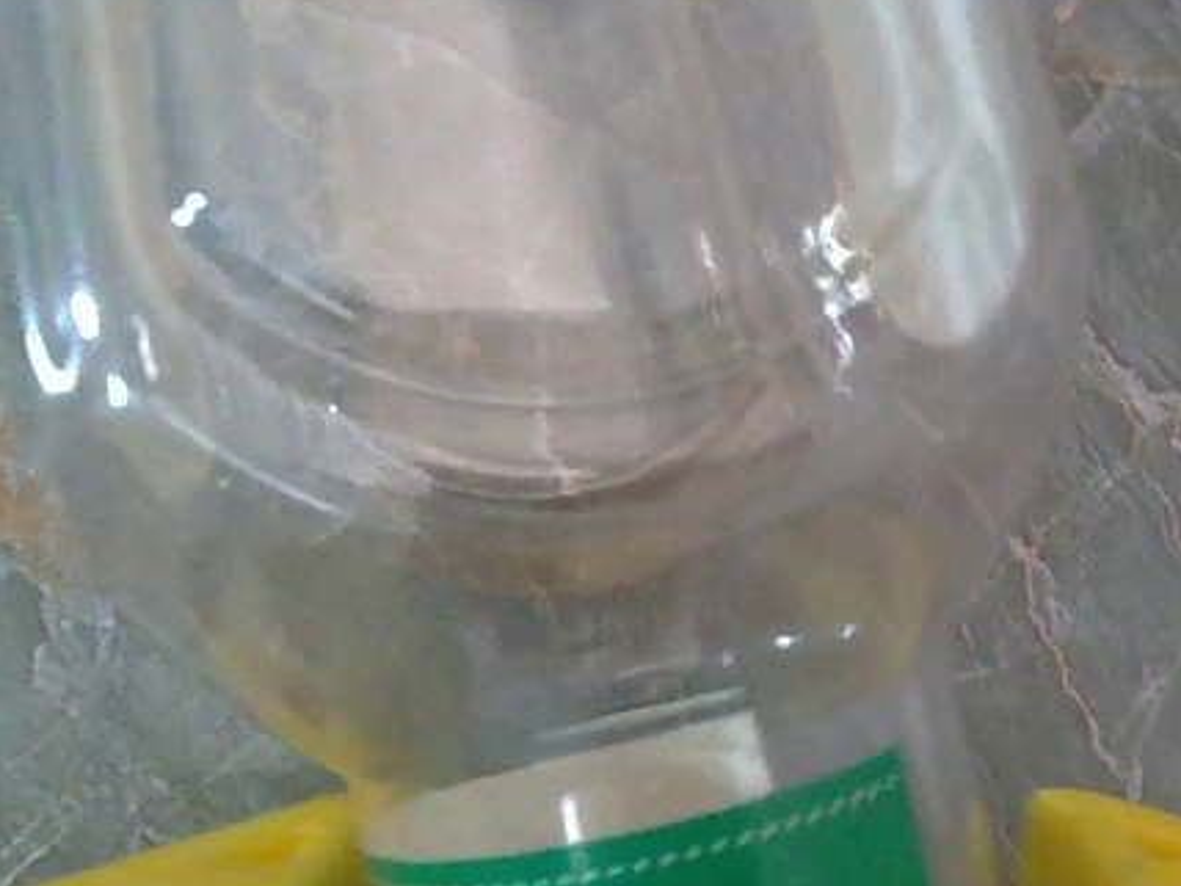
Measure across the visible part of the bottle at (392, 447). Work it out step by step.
Physical size ≈ 9.8 cm
Opposite edges: (31, 447), (1041, 447)
Apparent size = 1041 − 31 = 1010 px
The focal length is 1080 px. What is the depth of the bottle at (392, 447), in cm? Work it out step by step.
Distance from the camera = focal length × physical size / apparent size = 1080 × 9.8 / 1010 = 10.5 cm
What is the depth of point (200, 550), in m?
0.098
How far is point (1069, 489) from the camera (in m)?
0.115
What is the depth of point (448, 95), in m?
0.108
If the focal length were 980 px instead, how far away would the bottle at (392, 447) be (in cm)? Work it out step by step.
Distance from the camera = focal length × physical size / apparent size = 980 × 9.8 / 1010 = 9.5 cm
